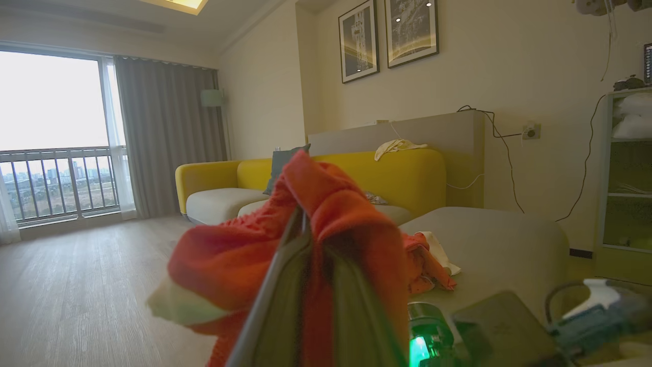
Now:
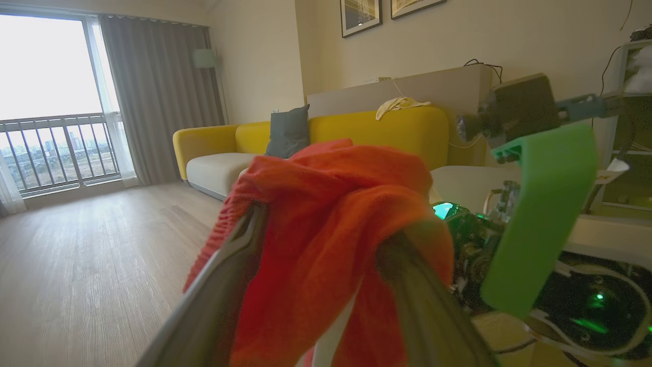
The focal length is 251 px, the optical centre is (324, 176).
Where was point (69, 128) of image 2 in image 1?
[74, 160]
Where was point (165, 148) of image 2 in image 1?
[167, 182]
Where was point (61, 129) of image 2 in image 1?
[66, 160]
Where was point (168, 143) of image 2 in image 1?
[170, 178]
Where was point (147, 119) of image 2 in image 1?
[152, 153]
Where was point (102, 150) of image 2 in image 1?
[103, 179]
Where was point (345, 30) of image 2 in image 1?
[345, 77]
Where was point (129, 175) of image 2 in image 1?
[128, 207]
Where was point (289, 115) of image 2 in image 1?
[290, 153]
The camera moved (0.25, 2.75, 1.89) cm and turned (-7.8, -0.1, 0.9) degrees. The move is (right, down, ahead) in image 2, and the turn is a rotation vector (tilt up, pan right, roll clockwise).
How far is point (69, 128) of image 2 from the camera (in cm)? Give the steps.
Same point in image 1: (74, 160)
Lens distortion: too large to triangulate
Depth by eye: about 250.2 cm
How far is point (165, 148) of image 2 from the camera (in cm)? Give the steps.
Same point in image 1: (167, 182)
Lens distortion: small
With the camera's turn undone = (167, 182) rotated by (7.8, 0.1, -0.9) degrees = (167, 150)
Shift in x = 167 - 165 = 2 px, too small to triangulate
Depth by eye: about 305.0 cm
